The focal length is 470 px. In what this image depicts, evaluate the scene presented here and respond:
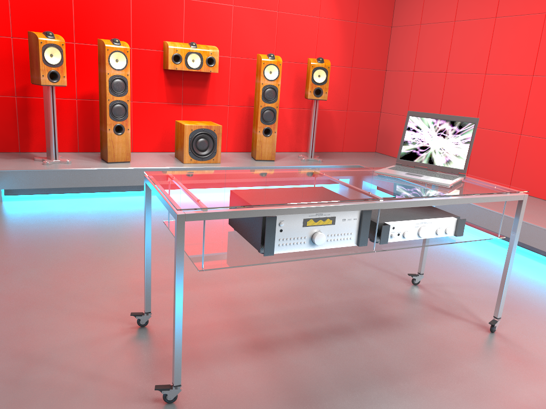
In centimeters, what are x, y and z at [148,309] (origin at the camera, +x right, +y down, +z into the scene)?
(-54, 45, 203)

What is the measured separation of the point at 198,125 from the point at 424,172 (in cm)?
261

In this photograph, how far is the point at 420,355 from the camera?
200 cm

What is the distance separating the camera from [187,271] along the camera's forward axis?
266 centimetres

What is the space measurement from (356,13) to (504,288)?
4.10 m

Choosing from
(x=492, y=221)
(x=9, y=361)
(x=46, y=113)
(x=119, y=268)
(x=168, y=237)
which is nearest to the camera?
(x=9, y=361)

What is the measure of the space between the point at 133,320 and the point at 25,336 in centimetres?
43

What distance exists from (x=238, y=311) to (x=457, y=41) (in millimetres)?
3840

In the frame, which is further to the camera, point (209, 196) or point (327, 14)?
point (327, 14)

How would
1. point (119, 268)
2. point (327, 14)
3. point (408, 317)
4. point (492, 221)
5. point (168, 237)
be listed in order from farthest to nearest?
point (327, 14), point (492, 221), point (168, 237), point (119, 268), point (408, 317)

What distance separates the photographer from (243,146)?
524 cm

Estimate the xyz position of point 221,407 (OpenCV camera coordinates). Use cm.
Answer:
(-18, 69, 160)

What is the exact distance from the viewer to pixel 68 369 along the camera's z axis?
5.70ft

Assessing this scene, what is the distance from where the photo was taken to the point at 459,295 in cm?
261

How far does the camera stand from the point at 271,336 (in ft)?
6.75

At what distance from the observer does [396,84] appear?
559 cm

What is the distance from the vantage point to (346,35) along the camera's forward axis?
540cm

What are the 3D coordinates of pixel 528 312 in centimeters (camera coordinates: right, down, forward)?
(134, 56, 247)

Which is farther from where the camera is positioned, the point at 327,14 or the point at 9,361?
the point at 327,14

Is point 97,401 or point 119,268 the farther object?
point 119,268

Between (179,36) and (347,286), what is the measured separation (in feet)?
10.5

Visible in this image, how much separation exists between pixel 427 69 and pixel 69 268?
418 cm

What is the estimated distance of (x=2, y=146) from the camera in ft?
14.0
